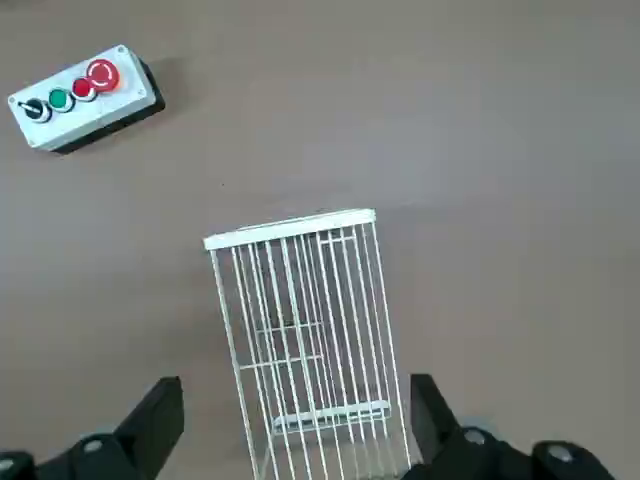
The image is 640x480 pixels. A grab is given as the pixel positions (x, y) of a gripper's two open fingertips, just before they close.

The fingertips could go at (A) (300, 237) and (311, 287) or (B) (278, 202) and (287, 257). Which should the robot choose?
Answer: B

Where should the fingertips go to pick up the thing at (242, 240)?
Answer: [[288, 212], [294, 244]]

